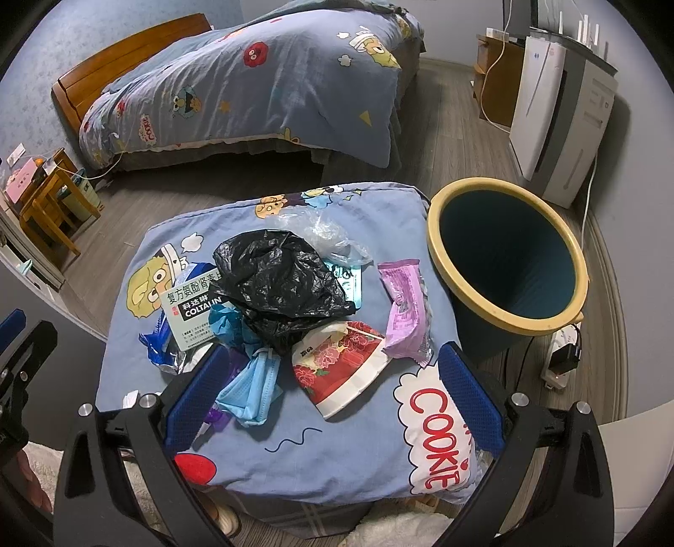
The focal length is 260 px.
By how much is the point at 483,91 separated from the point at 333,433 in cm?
149.3

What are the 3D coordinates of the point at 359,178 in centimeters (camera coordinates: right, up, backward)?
(7.2, 27.3, -69.1)

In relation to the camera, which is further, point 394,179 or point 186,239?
point 394,179

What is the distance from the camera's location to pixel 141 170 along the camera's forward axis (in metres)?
1.126

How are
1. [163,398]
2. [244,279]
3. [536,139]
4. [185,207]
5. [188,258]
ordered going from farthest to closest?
[185,207]
[536,139]
[188,258]
[244,279]
[163,398]

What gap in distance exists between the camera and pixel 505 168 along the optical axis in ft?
2.538

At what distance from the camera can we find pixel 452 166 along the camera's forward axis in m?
0.787

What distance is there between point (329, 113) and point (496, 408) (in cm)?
59.1

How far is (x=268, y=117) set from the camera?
55.3cm

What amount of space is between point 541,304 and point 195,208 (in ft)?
3.322

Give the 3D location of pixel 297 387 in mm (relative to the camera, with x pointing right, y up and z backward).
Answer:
(-37, -114, -244)

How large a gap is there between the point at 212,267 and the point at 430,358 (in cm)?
27.1

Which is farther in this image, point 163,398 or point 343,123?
point 343,123

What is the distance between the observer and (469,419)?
7.4 cm

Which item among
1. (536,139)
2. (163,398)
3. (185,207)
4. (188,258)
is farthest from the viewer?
(185,207)

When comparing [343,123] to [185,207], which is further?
[185,207]

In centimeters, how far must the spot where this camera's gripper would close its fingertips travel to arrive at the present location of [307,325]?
10.5

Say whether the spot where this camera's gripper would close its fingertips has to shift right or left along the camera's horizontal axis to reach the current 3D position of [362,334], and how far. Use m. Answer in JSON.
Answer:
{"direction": "right", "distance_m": 0.026}

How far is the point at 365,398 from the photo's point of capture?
0.227 meters

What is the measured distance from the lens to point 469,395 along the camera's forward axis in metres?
0.078

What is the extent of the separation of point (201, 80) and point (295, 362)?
0.807 meters

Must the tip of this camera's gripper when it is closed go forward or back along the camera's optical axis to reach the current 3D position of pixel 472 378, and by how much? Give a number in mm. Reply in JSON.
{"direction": "back", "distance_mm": 50}

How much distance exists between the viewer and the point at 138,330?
0.304 m

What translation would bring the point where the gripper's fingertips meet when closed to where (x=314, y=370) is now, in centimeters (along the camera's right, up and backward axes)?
(-1.9, -5.3, -10.5)

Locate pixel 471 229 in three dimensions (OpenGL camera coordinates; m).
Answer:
(0.244, 0.081, -0.407)

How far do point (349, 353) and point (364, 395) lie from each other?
45 mm

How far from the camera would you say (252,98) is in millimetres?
531
